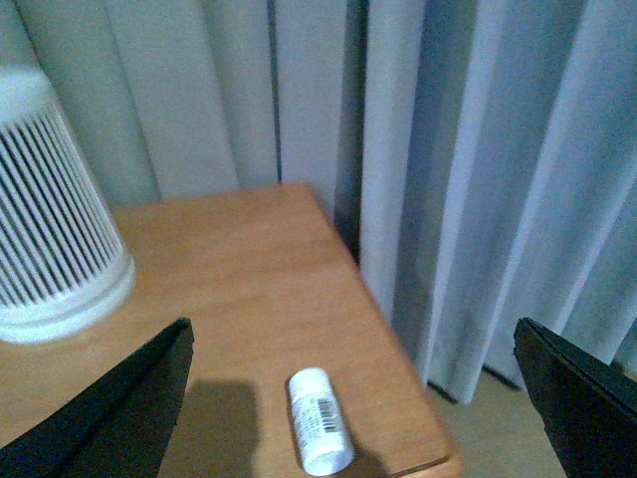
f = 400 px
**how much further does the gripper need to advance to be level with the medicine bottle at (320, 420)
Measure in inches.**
3.0

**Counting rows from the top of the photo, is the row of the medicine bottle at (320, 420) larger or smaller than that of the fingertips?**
larger

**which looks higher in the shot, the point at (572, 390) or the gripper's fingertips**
the gripper's fingertips

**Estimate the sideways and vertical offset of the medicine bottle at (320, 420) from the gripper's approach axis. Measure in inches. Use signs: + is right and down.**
[-0.3, 5.5]

